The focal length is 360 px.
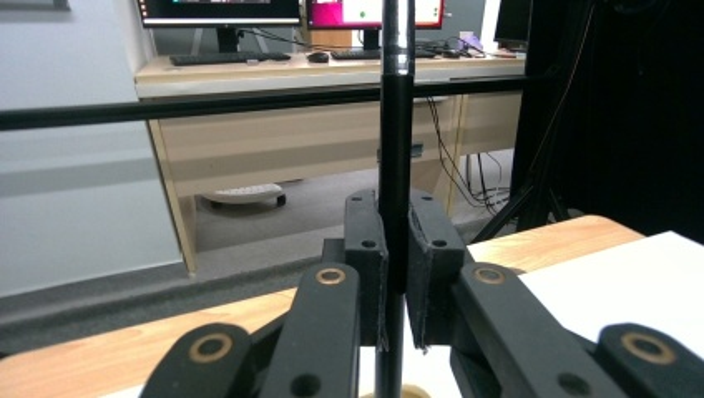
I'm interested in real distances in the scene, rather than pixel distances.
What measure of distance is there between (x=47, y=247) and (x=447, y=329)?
150.7cm

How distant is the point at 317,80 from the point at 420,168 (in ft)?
2.030

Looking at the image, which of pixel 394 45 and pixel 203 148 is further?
pixel 203 148

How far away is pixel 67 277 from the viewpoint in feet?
4.090

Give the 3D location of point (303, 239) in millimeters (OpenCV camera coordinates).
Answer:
(-223, 183, 1617)

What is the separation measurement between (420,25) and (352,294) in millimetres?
1748

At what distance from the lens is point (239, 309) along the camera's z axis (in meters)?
0.397

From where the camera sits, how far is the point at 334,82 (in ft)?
4.095

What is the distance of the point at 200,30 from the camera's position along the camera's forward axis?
170.1 centimetres

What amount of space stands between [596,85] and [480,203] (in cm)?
77.5

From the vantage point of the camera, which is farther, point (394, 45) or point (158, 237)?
point (158, 237)

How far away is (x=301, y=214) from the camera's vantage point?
182.2 centimetres

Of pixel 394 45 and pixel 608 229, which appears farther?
pixel 608 229

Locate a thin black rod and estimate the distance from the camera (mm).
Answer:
[396,166], 94 mm

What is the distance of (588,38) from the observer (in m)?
1.172

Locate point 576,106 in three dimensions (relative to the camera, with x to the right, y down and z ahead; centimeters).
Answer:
(79.2, -32.5, 126.3)

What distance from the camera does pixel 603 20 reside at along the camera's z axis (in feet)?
3.868

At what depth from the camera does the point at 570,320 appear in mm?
352
